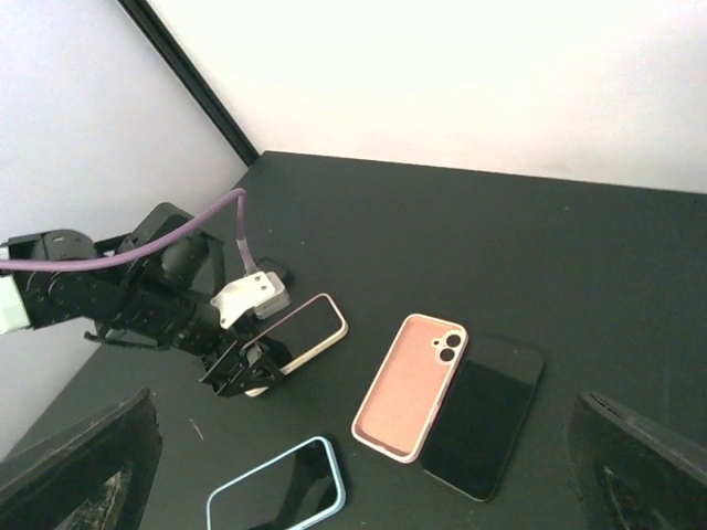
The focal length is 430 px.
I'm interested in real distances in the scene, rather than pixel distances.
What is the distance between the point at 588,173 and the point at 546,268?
0.136 m

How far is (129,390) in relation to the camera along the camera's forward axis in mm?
643

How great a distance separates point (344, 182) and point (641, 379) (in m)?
0.497

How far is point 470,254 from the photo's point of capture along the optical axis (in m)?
0.524

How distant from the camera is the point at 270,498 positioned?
17.22 inches

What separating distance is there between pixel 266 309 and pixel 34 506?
40.8 centimetres

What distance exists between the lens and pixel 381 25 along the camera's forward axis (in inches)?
19.67

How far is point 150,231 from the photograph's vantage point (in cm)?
38.8

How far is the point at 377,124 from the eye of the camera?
645 millimetres

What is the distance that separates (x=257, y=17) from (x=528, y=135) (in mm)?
403

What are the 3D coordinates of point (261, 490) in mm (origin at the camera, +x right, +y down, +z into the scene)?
(-91, 233, 446)

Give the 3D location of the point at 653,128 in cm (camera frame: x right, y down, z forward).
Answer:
(30.0, -13.6, 42.2)

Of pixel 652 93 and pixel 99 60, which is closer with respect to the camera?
pixel 652 93

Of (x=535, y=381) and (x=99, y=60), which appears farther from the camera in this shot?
(x=99, y=60)

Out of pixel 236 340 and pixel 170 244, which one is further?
pixel 236 340

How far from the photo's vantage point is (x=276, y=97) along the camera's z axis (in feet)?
2.414

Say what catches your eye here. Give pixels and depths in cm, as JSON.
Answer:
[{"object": "cream-cased phone", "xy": [307, 327], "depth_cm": 56.1}]

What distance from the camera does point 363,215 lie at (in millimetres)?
648
